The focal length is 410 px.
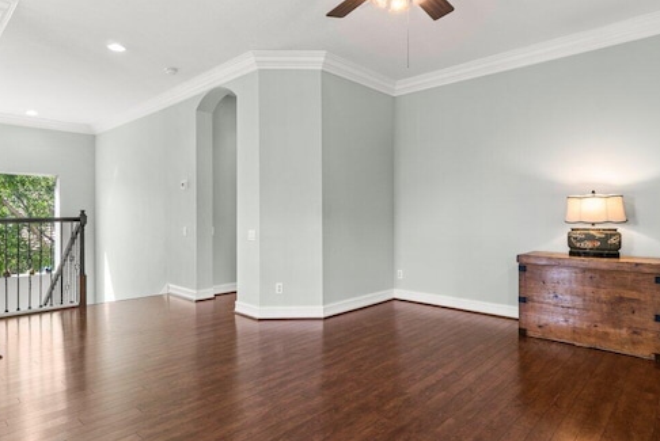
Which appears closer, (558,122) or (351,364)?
(351,364)

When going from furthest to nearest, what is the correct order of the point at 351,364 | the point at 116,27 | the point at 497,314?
the point at 497,314
the point at 116,27
the point at 351,364

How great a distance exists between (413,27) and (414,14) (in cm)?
27

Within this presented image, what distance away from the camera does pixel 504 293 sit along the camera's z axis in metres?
4.59

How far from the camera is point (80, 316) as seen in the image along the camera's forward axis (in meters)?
4.67

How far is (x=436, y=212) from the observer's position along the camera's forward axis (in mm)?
5173

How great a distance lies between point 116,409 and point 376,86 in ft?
14.5

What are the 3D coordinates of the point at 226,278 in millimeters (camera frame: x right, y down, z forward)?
(-1539, 860, 6140)

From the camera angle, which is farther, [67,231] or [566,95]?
[67,231]

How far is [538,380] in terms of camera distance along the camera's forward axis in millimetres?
2942

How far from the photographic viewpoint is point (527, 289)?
3919 millimetres

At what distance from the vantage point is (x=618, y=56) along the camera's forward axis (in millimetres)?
3869

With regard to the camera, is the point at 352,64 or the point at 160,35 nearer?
the point at 160,35

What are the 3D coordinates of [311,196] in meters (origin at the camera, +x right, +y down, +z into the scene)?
(-0.21, -0.28, 4.65)

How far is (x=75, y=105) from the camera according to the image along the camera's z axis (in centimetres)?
654

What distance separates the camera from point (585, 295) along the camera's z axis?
358 cm

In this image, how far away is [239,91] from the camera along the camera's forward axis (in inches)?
190

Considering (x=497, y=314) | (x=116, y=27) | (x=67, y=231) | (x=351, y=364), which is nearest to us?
(x=351, y=364)

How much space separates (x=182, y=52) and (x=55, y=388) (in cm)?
341

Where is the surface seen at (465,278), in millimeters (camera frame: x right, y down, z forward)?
(1615, 692, 4918)

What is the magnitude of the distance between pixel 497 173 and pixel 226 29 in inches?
129

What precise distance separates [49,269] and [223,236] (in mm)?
4228

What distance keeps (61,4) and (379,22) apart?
107 inches
